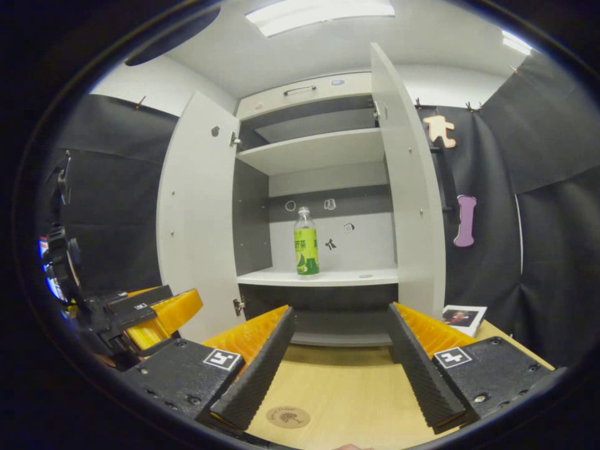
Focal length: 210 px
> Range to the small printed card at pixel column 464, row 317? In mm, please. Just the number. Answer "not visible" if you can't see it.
414
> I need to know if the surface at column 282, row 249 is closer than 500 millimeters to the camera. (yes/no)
No.
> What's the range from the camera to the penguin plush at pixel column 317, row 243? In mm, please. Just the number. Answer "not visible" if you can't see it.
not visible
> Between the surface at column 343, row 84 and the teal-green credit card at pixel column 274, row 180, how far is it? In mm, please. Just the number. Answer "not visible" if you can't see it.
not visible
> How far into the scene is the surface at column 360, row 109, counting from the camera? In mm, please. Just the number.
551
